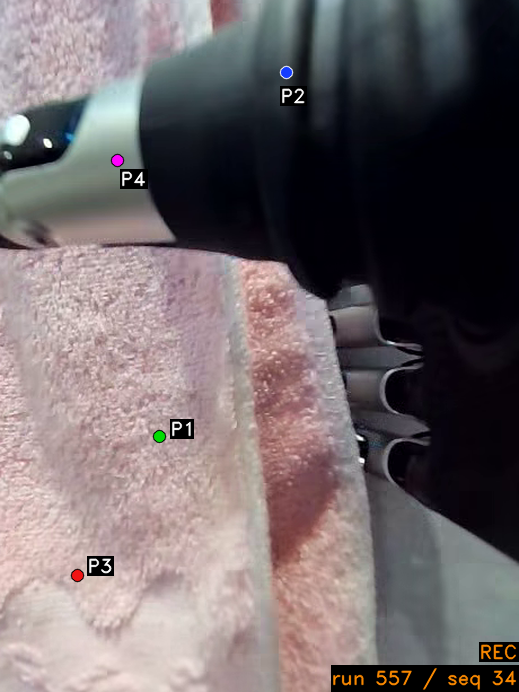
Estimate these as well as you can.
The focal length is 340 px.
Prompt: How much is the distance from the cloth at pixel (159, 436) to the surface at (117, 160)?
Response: I'd say 8.7 centimetres.

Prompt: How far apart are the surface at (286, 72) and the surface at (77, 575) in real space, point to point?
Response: approx 14.1 centimetres

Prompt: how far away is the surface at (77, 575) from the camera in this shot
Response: That's 10.9 centimetres.

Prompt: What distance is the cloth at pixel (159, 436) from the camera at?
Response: About 11.4 centimetres.

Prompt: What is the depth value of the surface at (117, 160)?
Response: 5.1 centimetres or so.

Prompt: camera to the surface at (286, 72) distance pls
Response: About 3.9 centimetres.

